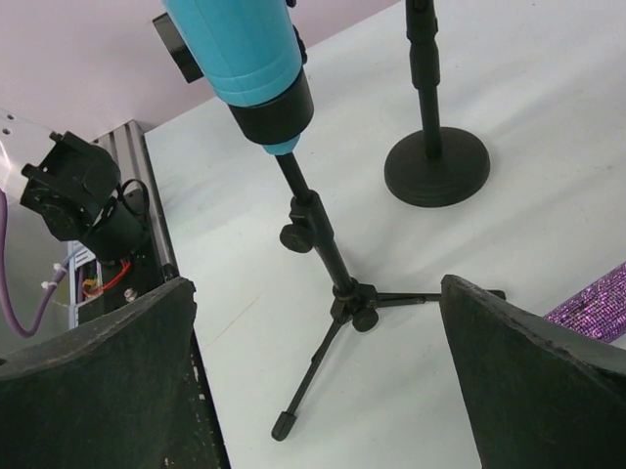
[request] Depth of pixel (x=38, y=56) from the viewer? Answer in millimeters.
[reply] Roughly 622mm.
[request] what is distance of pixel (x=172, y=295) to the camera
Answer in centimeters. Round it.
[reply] It's about 13cm away.
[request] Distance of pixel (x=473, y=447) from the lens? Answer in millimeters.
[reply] Its depth is about 289mm.
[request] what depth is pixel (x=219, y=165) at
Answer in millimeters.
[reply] Depth: 582mm.
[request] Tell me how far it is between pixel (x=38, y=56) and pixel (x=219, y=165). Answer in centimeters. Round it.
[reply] roughly 33cm
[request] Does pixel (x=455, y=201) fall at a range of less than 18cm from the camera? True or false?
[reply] false
